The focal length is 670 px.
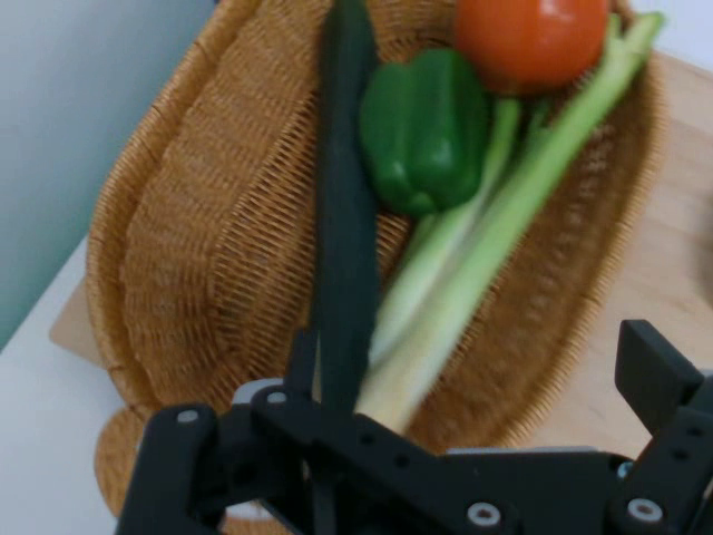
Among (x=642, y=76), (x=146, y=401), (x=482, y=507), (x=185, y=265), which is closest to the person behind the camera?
(x=482, y=507)

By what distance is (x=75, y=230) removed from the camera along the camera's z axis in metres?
0.63

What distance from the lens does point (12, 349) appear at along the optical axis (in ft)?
1.38

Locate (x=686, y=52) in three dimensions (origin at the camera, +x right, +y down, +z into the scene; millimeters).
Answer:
(225, -146, 465)

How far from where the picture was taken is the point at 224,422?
0.449 feet

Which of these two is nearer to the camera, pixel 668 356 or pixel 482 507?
pixel 482 507

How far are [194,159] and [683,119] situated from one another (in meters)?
0.32

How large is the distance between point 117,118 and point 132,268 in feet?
1.00

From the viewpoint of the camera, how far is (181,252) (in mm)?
419

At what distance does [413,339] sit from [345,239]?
0.213ft

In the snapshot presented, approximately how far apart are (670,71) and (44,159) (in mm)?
492

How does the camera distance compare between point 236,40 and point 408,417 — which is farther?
point 236,40

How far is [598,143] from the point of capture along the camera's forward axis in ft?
1.33

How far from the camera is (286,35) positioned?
447 mm

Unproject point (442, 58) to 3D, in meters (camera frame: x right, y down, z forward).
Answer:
(0.047, -0.114, 0.371)

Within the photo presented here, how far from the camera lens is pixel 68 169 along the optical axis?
0.60m

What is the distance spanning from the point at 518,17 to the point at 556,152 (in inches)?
2.98

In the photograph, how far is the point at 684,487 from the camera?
3.89 inches

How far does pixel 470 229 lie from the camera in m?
0.39

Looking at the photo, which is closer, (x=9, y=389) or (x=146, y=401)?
(x=146, y=401)

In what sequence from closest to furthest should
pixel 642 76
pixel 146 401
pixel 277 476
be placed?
1. pixel 277 476
2. pixel 146 401
3. pixel 642 76

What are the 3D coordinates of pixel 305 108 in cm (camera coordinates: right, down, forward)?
(-3.5, -10.7, 45.6)

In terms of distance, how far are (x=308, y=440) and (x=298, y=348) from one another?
0.04 meters
